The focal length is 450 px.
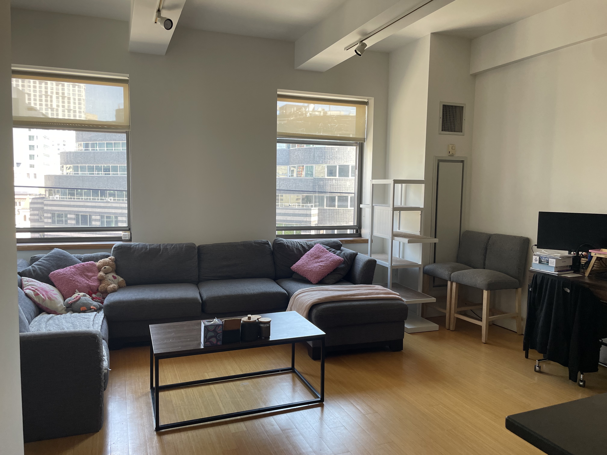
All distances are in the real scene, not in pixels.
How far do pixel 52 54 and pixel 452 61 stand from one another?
3.87 metres

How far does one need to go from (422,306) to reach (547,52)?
8.80 ft

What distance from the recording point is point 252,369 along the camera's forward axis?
3.38 metres

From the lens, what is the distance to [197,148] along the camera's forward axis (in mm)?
4551

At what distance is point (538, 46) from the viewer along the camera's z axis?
399 cm

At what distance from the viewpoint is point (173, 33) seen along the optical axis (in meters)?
3.97

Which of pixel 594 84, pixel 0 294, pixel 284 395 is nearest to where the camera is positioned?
pixel 0 294

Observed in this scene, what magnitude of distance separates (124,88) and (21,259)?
185cm

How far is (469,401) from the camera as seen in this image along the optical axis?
291 centimetres

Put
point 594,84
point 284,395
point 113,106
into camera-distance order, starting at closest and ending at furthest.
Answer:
point 284,395 → point 594,84 → point 113,106

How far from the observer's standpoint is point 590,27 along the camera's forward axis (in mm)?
3543

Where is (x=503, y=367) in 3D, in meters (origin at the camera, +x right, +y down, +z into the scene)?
(1.58, 1.10, 3.52)

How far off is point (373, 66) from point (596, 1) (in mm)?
2212

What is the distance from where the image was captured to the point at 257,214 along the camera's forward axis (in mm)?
4816

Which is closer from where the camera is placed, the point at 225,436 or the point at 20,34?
the point at 225,436

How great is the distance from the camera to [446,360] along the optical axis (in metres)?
3.64

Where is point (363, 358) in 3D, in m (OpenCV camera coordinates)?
(0.49, 1.08, 3.65)

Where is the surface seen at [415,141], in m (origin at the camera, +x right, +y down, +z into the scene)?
(1.20, -0.92, 4.76)

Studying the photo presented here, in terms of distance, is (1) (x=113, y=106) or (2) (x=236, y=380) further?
(1) (x=113, y=106)

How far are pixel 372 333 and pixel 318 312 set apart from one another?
538mm

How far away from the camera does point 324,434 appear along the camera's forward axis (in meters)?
2.50

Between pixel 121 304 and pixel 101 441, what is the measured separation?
4.35 feet

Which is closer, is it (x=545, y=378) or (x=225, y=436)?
(x=225, y=436)
